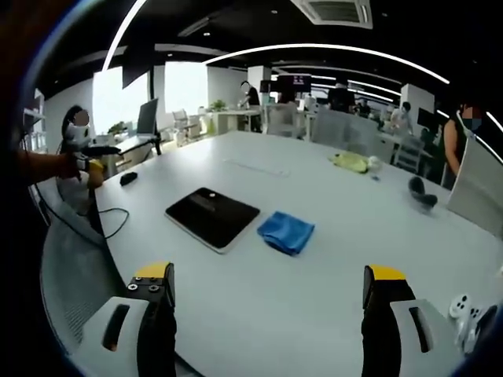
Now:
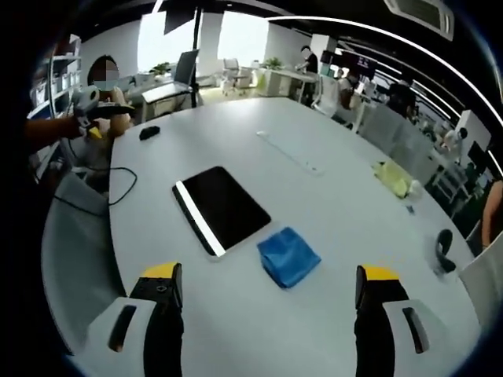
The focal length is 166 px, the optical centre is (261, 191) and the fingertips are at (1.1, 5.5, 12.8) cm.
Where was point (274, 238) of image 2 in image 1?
[268, 221]
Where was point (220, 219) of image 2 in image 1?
[217, 222]
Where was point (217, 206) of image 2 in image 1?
[211, 215]
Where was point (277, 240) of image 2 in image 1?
[272, 222]
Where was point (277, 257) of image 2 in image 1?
[277, 232]
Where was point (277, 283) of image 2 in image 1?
[284, 251]
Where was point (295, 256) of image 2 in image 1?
[292, 227]
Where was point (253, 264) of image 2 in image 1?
[257, 245]
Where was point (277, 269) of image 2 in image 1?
[281, 239]
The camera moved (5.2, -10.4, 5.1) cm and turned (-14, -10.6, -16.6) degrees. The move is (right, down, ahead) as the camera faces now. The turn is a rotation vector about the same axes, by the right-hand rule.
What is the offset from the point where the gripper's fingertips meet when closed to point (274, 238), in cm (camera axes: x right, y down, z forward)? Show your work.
Match in image 1: (268, 221)
Lens distortion: small
Without the rotation = (268, 221) rotated by (14, 10.6, 16.6) degrees = (296, 186)
Disparity in y = 186 − 238 = -52 px
Pixels from centre = 186 − 191 = -5 px
Depth = (focal length × move down − pixels from centre × move ahead) ÷ disparity = (166 × (-10.4) − (-5) × 5.1) ÷ (-52) = (-1726.4 − (-25.5)) ÷ (-52) = -1700.9 ÷ (-52) = 32.7 cm
Right of the camera ≈ 2.7 cm
Down from the camera ≈ 9.5 cm
From the fingertips = (right, down, depth) − fingertips = (2.7, 9.5, 32.7) − (1.1, 5.5, 12.8) = (1.6, 4.0, 19.9) cm
Between the fingers? no
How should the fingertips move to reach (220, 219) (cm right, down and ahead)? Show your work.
Match in image 1: (217, 222)
Lens distortion: small
Without the rotation = (217, 222) rotated by (14, 10.6, 16.6) degrees = (248, 172)
Disparity in y = 172 − 219 = -47 px
Pixels from centre = 172 − 191 = -19 px
Depth = (focal length × move down − pixels from centre × move ahead) ÷ disparity = (166 × (-10.4) − (-19) × 5.1) ÷ (-47) = (-1726.4 − (-96.9)) ÷ (-47) = -1629.5 ÷ (-47) = 34.7 cm
Right of the camera ≈ -8.8 cm
Down from the camera ≈ 6.0 cm
From the fingertips = (right, down, depth) − fingertips = (-8.8, 6.0, 34.7) − (1.1, 5.5, 12.8) = (-9.9, 0.5, 21.9) cm
Between the fingers? no
